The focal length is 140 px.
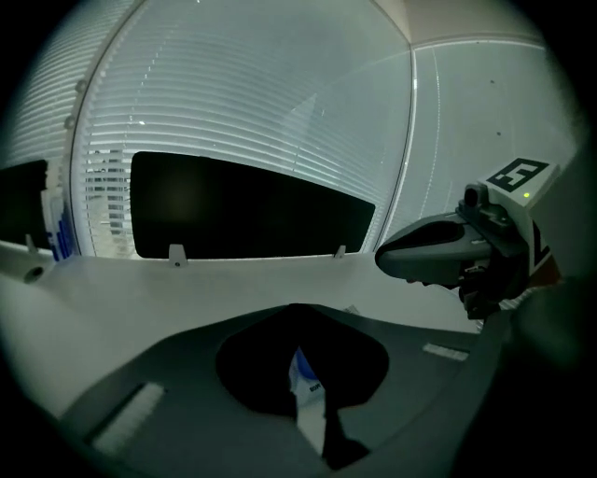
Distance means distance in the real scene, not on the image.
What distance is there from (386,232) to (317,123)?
669 millimetres

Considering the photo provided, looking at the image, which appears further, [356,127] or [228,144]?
[356,127]

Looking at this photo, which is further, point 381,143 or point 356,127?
point 381,143

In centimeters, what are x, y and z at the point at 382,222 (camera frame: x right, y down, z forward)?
(46.7, -8.3, 70.8)

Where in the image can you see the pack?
[305,381]

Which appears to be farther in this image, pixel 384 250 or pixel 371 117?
pixel 371 117

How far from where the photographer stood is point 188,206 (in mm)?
242

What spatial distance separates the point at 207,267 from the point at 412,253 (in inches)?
14.88

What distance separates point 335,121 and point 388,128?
337mm

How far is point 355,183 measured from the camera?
0.493 metres

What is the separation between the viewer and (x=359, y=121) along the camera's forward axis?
388 millimetres

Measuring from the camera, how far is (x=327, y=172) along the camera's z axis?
1.349 ft

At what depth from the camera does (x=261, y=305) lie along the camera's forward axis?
10.00 inches

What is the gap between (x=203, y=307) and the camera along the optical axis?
208 mm

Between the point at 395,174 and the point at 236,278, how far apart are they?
2.698ft

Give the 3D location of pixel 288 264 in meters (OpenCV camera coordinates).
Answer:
(-0.030, 0.083, 0.423)

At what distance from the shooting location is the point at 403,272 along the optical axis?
96 mm

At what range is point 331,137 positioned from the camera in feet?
1.199

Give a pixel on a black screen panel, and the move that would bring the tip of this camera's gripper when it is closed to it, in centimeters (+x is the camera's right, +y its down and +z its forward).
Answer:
(242, 219), offset (-13.9, -9.5, 20.8)
